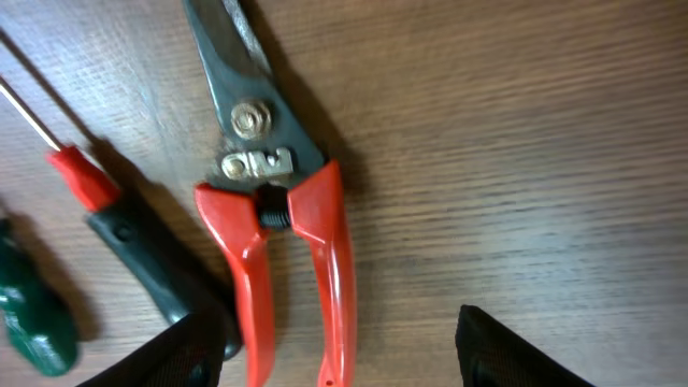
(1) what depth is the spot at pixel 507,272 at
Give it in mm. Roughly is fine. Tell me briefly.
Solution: 136 millimeters.
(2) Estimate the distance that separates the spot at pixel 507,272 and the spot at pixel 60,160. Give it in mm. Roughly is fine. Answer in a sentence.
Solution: They're about 167 millimeters apart.
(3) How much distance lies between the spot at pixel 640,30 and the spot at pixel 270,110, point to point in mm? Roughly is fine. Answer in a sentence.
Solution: They're about 113 millimeters apart.
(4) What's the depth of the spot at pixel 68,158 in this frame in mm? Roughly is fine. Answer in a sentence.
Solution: That's 117 millimeters.
